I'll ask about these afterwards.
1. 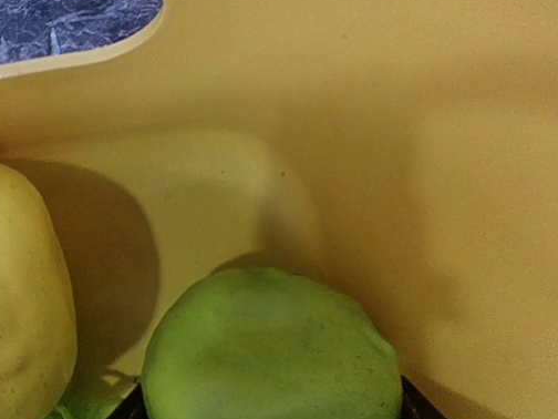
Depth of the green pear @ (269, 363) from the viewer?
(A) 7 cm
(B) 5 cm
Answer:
(A)
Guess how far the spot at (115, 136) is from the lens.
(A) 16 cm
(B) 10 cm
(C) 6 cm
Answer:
(B)
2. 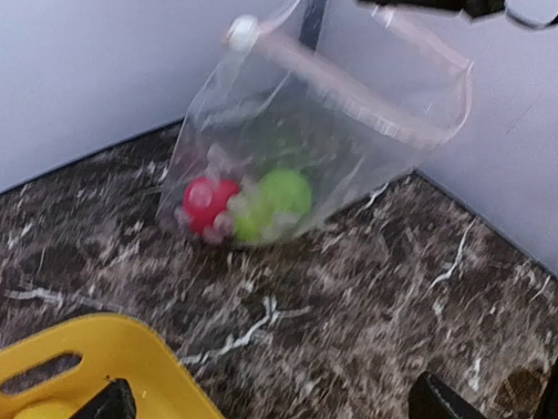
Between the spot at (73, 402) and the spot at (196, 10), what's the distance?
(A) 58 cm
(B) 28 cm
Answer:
(A)
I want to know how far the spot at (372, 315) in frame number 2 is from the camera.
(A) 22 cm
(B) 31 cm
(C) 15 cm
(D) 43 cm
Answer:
(D)
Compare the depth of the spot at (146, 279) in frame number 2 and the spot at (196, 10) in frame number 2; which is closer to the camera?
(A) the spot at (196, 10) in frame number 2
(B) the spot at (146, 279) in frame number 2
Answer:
(B)
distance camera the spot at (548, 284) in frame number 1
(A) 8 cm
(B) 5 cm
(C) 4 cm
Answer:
(B)
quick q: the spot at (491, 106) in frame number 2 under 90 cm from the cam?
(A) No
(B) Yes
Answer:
(B)
